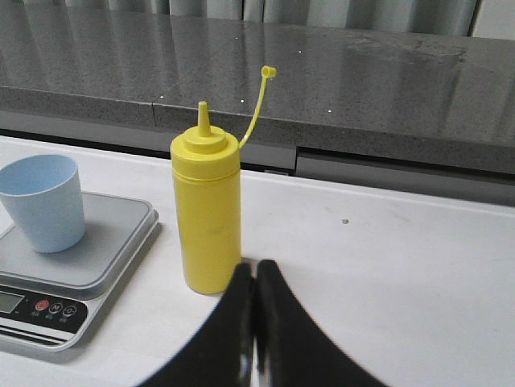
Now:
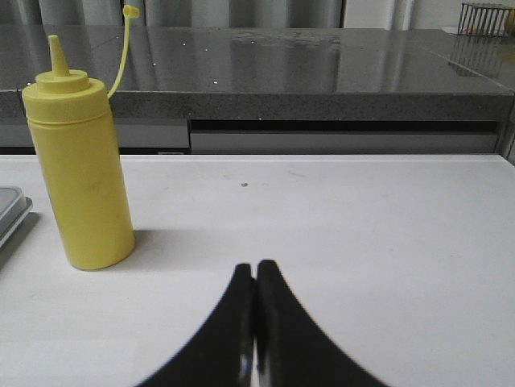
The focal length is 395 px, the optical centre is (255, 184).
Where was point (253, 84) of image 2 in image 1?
[367, 116]
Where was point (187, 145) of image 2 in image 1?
[292, 167]
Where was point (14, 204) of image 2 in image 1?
[146, 219]
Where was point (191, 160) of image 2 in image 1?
[295, 183]
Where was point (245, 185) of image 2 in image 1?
[347, 221]
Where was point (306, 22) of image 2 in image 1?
[431, 26]
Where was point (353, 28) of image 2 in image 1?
[484, 38]
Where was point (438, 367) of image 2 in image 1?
out of view
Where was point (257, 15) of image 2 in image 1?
[377, 16]
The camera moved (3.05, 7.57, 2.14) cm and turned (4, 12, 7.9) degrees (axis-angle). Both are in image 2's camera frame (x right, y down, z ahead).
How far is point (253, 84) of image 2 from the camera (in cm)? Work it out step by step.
Same point in image 1: (367, 116)
Lens distortion: small
Corrected for the turn = (367, 116) rotated by (-4, -12, -7.9) degrees = (273, 137)
Parallax in y = 137 − 84 = 53 px
Pixels from centre = 137 − 184 = -47 px
Depth = (focal length × move down − pixels from centre × move ahead) ÷ parallax = (395 × 7.57 − (-47) × 2.14) ÷ 53 = (2990.15 − (-100.58)) ÷ 53 = 3090.73 ÷ 53 = 58.3 cm
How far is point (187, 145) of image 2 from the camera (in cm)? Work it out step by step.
Same point in image 1: (292, 167)
Lens distortion: small
Corrected for the turn = (292, 167) rotated by (-4, -12, -7.9) degrees = (208, 195)
Parallax in y = 195 − 145 = 50 px
Pixels from centre = 195 − 184 = 11 px
Depth = (focal length × move down − pixels from centre × move ahead) ÷ parallax = (395 × 7.57 − 11 × 2.14) ÷ 50 = (2990.15 − 23.54) ÷ 50 = 2966.61 ÷ 50 = 59.3 cm
